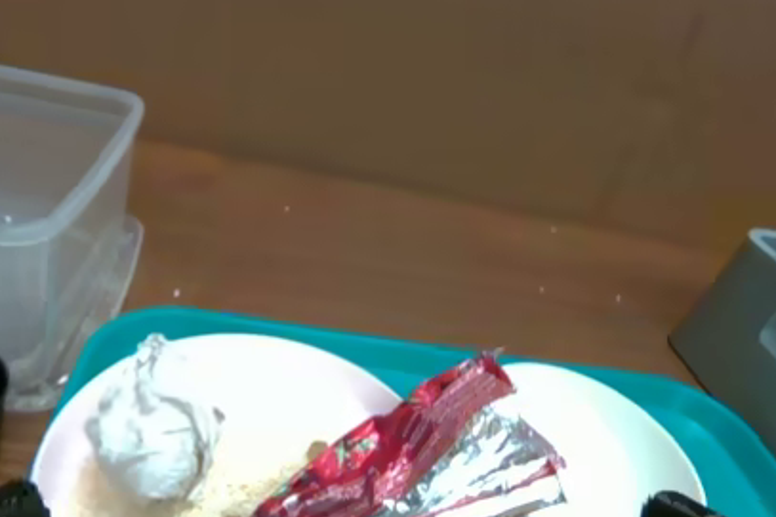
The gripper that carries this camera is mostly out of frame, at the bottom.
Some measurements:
Only counting the approach direction, the plate seen at (277, 378) is forward of the fingertip plane by 21.6 cm.
Along the tool axis, the red wrapper sits beyond the tool tip by 11.4 cm.
